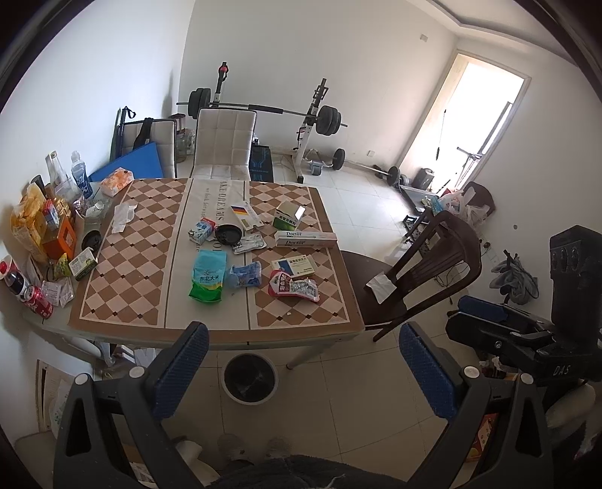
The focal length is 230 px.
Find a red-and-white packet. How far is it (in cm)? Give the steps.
Pixel: (294, 287)
Opposite edges: (268, 282), (317, 289)
Size in the image = √((317 − 268)² + (289 − 282)²) = 49 px
True size ≈ 13.9 cm
Depth = focal length × true size / size in the image = 230 × 13.9 / 49 = 65.2 cm
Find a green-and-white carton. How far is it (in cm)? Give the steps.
Pixel: (288, 215)
Opposite edges: (274, 212), (300, 221)
Size in the image = √((300 − 274)² + (221 − 212)²) = 28 px
True size ≈ 8.6 cm
Depth = focal length × true size / size in the image = 230 × 8.6 / 28 = 70.6 cm
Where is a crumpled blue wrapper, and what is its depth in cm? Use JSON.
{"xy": [247, 274], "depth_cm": 59.4}
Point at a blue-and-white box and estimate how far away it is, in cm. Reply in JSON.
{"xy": [295, 265], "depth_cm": 66.9}
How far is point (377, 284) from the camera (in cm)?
114.3
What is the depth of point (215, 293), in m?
0.51
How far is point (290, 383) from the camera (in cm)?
112.1
